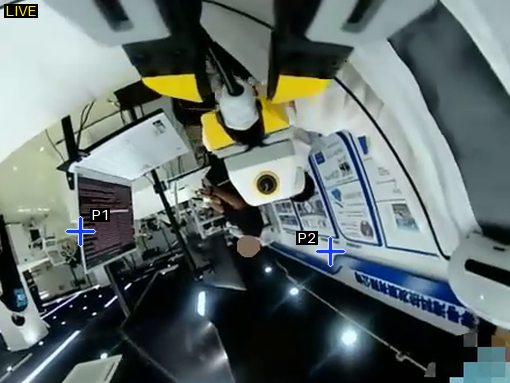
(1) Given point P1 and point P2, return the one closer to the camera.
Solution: Point P1.
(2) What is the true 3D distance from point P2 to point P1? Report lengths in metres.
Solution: 3.05 m.
